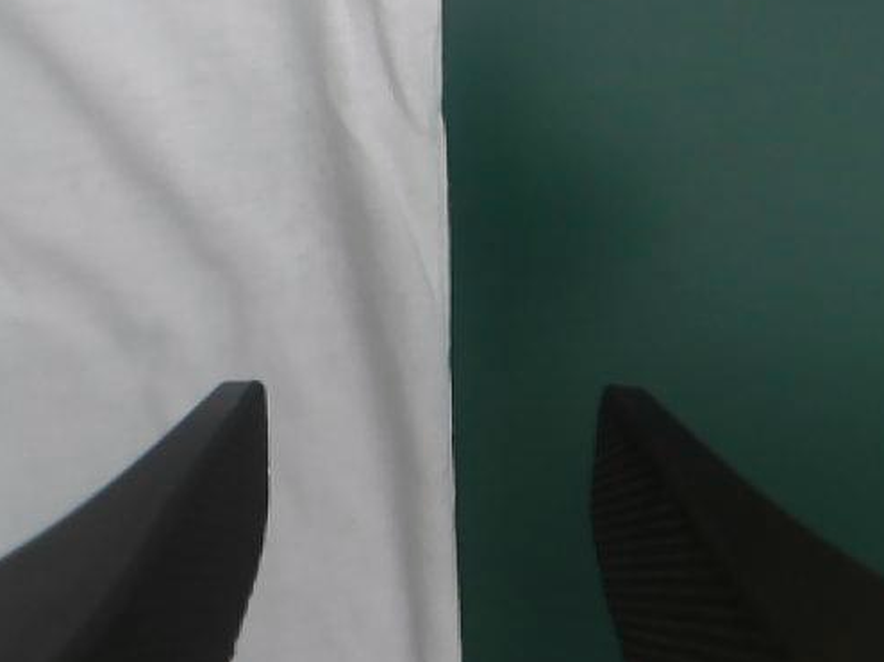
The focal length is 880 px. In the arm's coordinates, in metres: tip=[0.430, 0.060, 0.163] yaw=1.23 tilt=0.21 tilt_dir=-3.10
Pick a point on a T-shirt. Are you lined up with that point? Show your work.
T-shirt: at (150, 175)
Going straight down, the gripper lands at: (454, 295)
Offset right in the picture ≈ -0.069 m
Offset up in the picture ≈ 0.027 m
Picture right, in the arm's axes = (cos(yaw), sin(yaw)) = (cos(1.23), sin(1.23)) = (0.334, 0.942)
Picture up, in the arm's axes = (-sin(yaw), cos(yaw)) = (-0.942, 0.334)
Move = offset right × picture right + offset up × picture up = -0.069 × (0.334, 0.942) + 0.027 × (-0.942, 0.334) = (-0.048, -0.056) m
New position = tip + move = (0.430, 0.060) + (-0.048, -0.056) = (0.382, 0.004) m
Length of the move = √((-0.048)² + (-0.056)²) = 0.074 m
Lined up (within 0.02 m)? 0.074 ≥ 0.02, so no
